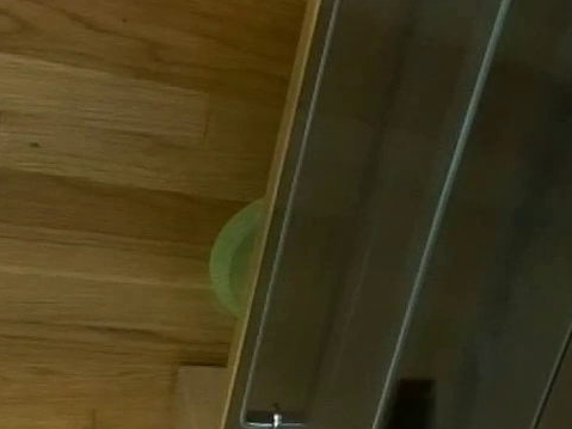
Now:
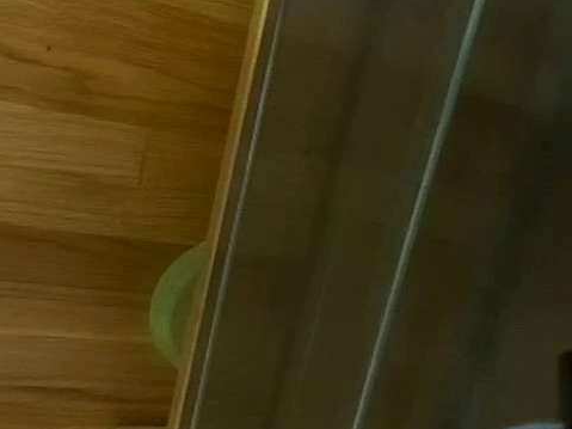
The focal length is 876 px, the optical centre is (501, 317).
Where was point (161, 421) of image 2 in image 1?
[220, 362]
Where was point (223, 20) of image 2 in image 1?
out of view
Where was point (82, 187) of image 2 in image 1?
[152, 146]
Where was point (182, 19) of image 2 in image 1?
out of view
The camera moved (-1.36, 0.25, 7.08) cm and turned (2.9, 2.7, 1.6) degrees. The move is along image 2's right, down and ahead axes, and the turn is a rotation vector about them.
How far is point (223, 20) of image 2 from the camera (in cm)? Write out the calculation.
Same point in image 1: out of view, so can't triangulate
Depth by eye ≈ 83.0 cm
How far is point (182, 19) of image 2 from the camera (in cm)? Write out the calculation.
Same point in image 1: out of view, so can't triangulate
Depth by eye ≈ 81.3 cm
